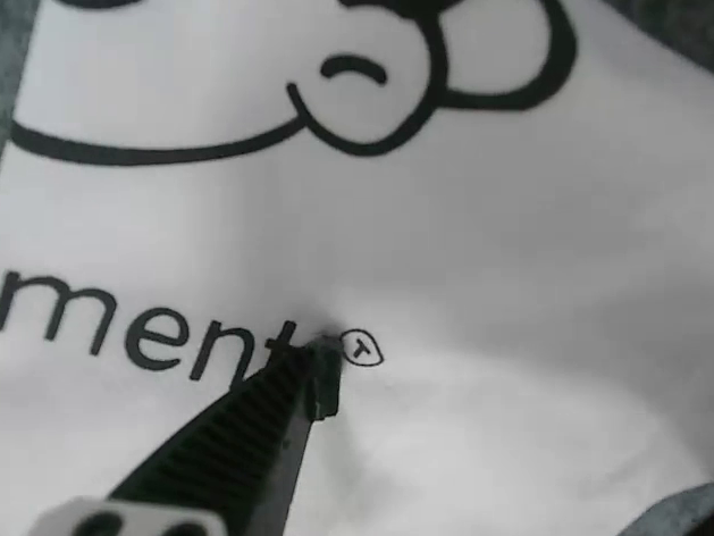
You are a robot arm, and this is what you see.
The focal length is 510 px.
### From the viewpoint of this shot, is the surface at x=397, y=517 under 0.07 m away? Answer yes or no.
no

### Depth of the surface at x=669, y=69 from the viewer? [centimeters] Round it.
11 cm

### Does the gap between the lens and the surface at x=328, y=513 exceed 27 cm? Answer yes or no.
no

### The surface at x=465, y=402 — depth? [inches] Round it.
6 in

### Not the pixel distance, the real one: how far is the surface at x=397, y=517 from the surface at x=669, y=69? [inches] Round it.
6 in

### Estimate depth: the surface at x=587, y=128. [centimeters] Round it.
12 cm

